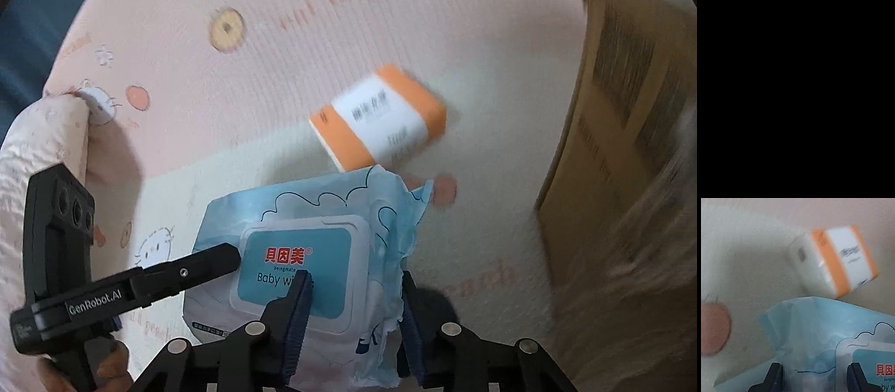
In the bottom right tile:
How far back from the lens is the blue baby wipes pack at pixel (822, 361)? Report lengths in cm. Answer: about 10.7 cm
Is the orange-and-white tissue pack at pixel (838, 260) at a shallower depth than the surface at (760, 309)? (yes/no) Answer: no
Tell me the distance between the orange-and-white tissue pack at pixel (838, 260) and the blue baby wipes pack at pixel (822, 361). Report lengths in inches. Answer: about 5.8 in
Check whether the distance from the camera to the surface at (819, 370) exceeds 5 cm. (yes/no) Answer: yes
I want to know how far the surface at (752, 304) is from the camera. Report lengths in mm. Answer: about 195 mm
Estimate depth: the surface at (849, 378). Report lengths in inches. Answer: about 4.0 in
